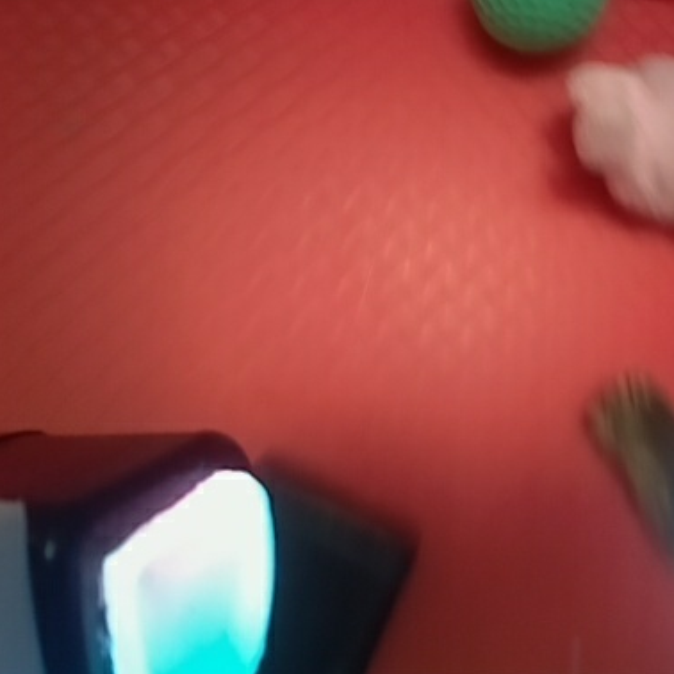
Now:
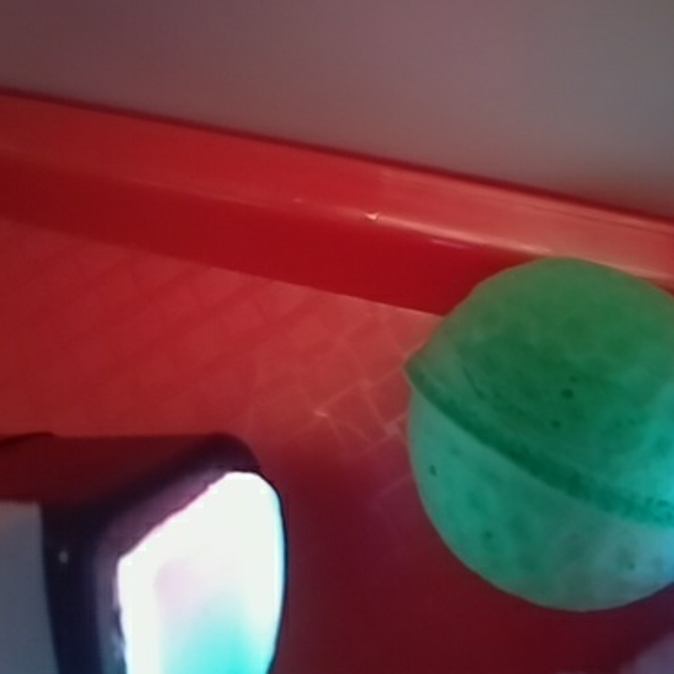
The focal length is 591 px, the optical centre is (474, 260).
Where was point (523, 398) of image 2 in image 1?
out of view
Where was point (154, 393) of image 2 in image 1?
[359, 34]
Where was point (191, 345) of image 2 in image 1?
[375, 8]
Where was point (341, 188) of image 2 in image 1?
out of view
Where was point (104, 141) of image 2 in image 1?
out of view
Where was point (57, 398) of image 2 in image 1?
[299, 44]
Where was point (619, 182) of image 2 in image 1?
out of view
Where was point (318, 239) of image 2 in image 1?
out of view
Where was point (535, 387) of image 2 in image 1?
out of view
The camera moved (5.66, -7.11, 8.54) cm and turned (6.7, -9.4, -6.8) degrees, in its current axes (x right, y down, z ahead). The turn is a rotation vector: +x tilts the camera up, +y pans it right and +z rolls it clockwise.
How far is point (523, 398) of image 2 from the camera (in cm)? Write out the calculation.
In image 1: out of view, so can't triangulate
Estimated depth ≈ 7.2 cm
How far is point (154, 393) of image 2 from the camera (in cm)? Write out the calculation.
In image 1: (359, 34)
Lens distortion: too large to triangulate
Estimated depth ≈ 9.8 cm
